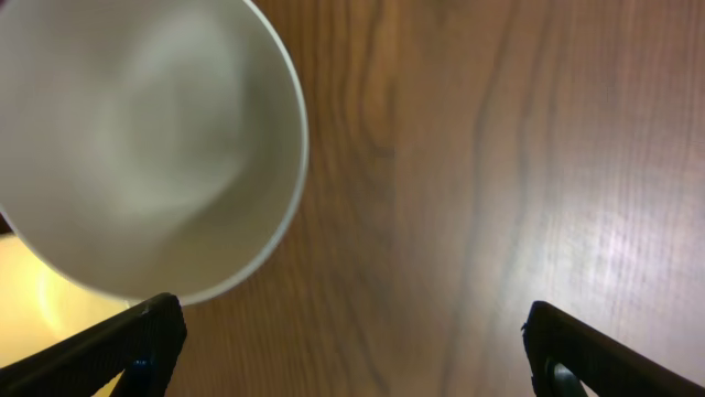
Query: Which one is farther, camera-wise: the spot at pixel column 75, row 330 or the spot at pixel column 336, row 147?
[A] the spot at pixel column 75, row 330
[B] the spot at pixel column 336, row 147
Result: A
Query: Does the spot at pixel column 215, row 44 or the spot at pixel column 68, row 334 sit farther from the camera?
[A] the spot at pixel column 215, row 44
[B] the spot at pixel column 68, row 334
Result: B
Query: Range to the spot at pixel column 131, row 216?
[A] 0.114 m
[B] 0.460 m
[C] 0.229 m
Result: C
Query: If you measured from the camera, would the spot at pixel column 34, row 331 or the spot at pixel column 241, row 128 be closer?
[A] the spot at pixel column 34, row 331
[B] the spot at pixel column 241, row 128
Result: B
